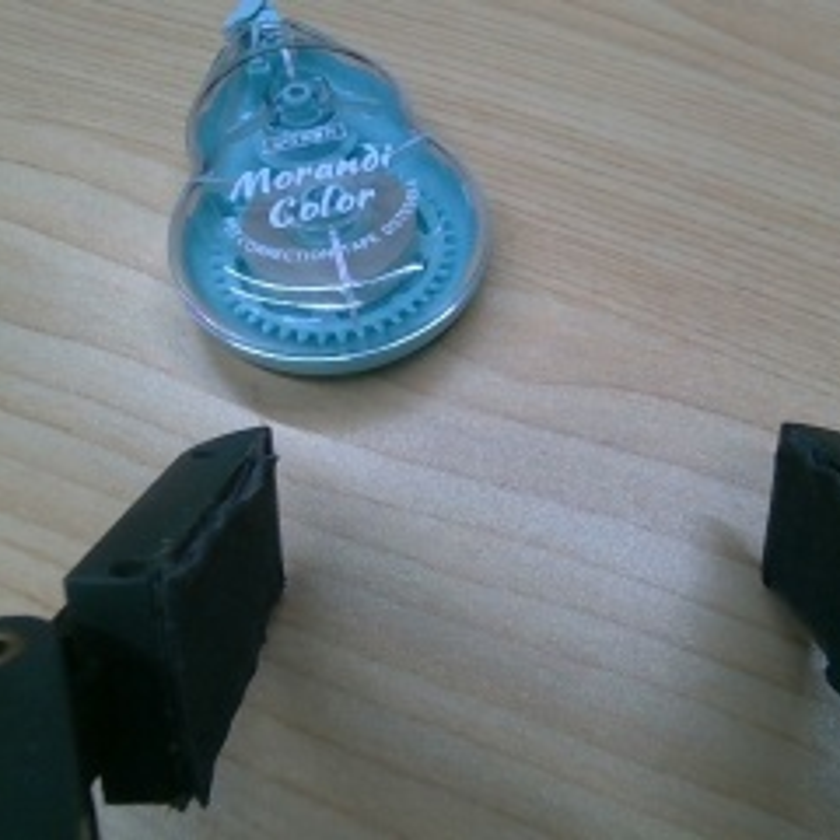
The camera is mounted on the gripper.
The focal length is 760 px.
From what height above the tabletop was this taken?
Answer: The camera is at 104 millimetres.
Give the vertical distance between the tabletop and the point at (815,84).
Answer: Its height is 0 millimetres.
